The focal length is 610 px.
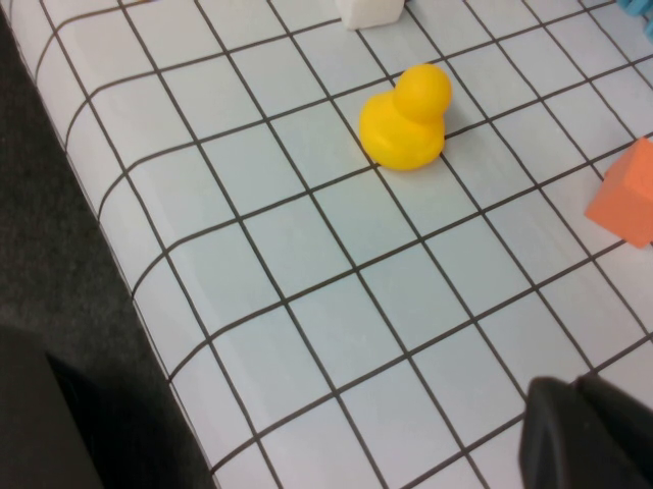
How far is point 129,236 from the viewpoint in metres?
0.360

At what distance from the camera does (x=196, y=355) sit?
0.333 metres

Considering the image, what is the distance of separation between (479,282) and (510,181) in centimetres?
8.3

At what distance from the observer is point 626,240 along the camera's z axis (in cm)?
41.5

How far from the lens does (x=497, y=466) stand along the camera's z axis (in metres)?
0.336

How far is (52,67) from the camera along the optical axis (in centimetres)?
39.7

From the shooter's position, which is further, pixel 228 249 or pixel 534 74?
pixel 534 74

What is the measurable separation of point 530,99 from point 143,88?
27.3 cm

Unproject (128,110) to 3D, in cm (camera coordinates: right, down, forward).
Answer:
(-11.7, -8.8, 38.3)

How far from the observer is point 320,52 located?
434mm

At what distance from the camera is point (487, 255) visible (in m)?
0.391

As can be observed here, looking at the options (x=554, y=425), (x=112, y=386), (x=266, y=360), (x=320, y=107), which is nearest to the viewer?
(x=554, y=425)

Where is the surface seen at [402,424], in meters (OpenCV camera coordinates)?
(0.046, 0.093, 0.335)

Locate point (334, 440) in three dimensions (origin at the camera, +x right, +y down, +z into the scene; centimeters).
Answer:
(0.8, 9.9, 32.5)

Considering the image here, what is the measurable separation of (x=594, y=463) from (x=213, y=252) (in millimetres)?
292

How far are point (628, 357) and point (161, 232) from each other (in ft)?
0.953

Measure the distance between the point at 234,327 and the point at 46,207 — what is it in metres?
1.019

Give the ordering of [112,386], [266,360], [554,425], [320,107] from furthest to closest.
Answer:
[112,386] > [320,107] > [266,360] > [554,425]

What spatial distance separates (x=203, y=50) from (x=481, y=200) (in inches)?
8.26

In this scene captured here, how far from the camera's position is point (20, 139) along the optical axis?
1271 millimetres

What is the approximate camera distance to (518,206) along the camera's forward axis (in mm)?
413

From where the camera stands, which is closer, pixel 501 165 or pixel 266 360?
pixel 266 360

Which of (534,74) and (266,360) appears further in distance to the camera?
(534,74)
